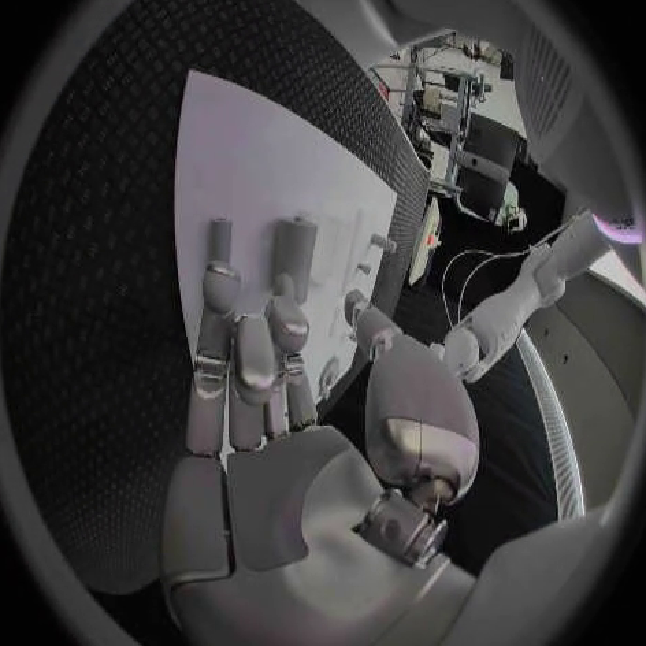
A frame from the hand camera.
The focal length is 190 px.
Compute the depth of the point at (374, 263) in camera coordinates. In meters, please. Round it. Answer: 0.36 meters
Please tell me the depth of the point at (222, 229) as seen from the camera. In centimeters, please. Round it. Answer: 11 centimeters
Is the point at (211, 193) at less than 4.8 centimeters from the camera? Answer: no
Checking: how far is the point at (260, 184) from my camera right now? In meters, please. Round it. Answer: 0.12 meters
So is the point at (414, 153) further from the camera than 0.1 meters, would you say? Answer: yes
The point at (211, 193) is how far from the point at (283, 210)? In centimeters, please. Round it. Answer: 7 centimeters
